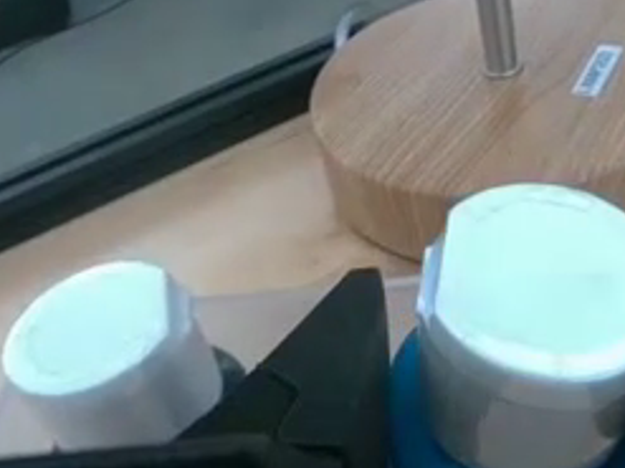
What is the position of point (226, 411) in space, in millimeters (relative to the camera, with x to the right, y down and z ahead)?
(-7, 14, 71)

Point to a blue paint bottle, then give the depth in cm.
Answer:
(517,378), 7.9 cm

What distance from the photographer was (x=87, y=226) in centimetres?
33.2

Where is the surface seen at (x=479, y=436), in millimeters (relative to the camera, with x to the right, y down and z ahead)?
(18, 21, 87)

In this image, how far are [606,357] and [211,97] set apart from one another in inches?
11.48

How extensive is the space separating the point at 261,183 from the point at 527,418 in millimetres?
250

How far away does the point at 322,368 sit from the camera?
0.078 m

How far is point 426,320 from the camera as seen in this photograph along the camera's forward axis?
0.086 meters

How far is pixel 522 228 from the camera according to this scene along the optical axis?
0.293 feet

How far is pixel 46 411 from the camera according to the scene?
0.424 ft

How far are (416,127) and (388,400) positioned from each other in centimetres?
21.0

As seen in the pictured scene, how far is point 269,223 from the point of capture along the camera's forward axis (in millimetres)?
306

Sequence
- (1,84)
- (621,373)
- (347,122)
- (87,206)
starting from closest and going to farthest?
1. (621,373)
2. (347,122)
3. (87,206)
4. (1,84)

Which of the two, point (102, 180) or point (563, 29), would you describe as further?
point (102, 180)

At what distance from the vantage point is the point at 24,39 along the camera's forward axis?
8.802 feet

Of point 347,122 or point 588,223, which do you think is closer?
point 588,223

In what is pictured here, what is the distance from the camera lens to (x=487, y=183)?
0.243m

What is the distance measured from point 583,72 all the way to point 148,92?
2.066 m
